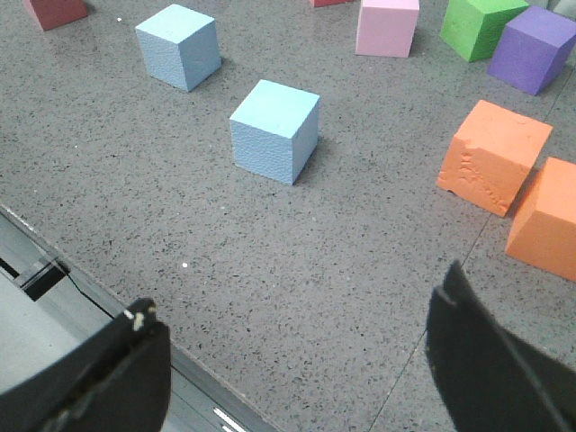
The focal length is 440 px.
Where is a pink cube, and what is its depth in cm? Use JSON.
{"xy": [387, 22], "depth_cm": 50.1}
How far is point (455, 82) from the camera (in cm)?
50.3
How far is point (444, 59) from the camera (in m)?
0.530
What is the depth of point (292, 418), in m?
0.282
